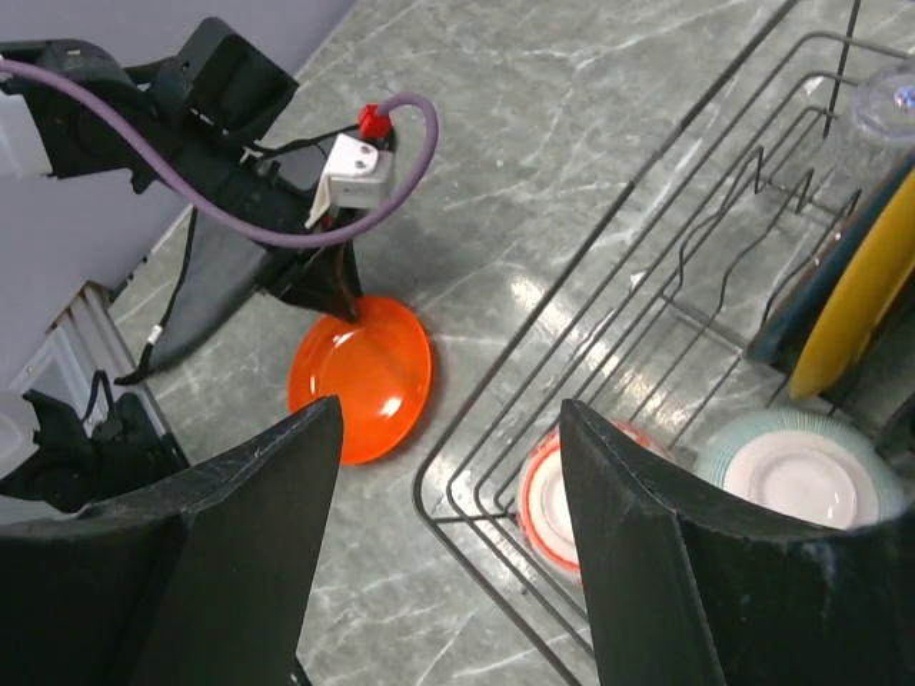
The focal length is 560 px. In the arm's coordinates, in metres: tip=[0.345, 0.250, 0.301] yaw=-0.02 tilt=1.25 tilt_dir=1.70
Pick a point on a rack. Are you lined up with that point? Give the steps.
Rack: at (639, 332)
Spot straight below the gripper: (629, 492)
Gap right in the picture ≈ 0.018 m
Gap up in the picture ≈ 0.115 m
Picture right, in the arm's axes = (cos(yaw), sin(yaw)) = (cos(-0.02), sin(-0.02)) = (1.000, -0.020)
Picture up, in the arm's axes = (-sin(yaw), cos(yaw)) = (0.020, 1.000)
Move = gap right × picture right + gap up × picture up = 0.018 × (1.000, -0.020) + 0.115 × (0.020, 1.000) = (0.020, 0.115) m
Target = tip + move = (0.345, 0.250) + (0.020, 0.115) = (0.365, 0.365) m
Length of the move = √(0.020² + 0.115²) = 0.117 m
Lined up (within 0.02 m)? 0.117 ≥ 0.02, so no
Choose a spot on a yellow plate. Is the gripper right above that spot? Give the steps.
Yellow plate: at (881, 265)
Spot straight below the gripper: (629, 492)
Gap right in the picture ≈ 0.140 m
Gap up in the picture ≈ 0.083 m
Picture right, in the arm's axes = (cos(yaw), sin(yaw)) = (cos(-0.02), sin(-0.02)) = (1.000, -0.020)
Picture up, in the arm's axes = (-sin(yaw), cos(yaw)) = (0.020, 1.000)
Move = gap right × picture right + gap up × picture up = 0.140 × (1.000, -0.020) + 0.083 × (0.020, 1.000) = (0.142, 0.080) m
Target = tip + move = (0.345, 0.250) + (0.142, 0.080) = (0.487, 0.330) m
Length of the move = √(0.142² + 0.080²) = 0.163 m
Lined up (within 0.02 m)? 0.163 ≥ 0.02, so no
